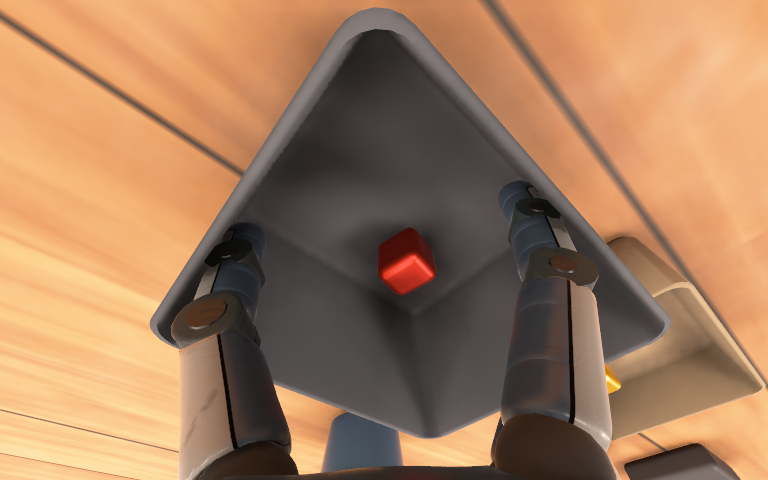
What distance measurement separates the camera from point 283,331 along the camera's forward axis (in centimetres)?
13.4

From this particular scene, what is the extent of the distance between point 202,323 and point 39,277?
221 mm

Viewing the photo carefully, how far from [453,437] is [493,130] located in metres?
0.40

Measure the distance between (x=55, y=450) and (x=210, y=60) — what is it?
0.51 metres

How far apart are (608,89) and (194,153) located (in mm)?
202

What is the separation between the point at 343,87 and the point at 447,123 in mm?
50

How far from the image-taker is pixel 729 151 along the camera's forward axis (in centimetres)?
15.6

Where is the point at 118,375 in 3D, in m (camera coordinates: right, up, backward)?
(-0.237, -0.121, -0.267)

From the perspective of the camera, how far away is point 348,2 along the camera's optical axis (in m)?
0.12

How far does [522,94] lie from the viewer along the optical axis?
138mm

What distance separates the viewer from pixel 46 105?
0.449 feet

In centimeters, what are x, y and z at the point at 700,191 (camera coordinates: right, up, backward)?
(18.0, 2.8, -17.0)

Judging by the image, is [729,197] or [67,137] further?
[729,197]

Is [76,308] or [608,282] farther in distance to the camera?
[76,308]

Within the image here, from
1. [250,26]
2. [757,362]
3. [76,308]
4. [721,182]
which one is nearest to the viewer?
[250,26]

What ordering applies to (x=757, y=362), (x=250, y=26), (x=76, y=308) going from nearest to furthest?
(x=250, y=26) < (x=76, y=308) < (x=757, y=362)

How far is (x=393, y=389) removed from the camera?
0.515 feet

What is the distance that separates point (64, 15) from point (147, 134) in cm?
4.8

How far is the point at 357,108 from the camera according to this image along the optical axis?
136mm

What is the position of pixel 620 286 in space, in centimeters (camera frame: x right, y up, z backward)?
(9.6, -1.9, -12.1)

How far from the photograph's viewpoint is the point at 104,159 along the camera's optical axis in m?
0.15

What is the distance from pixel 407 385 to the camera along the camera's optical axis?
166 millimetres

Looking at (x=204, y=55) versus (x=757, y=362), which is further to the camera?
(x=757, y=362)
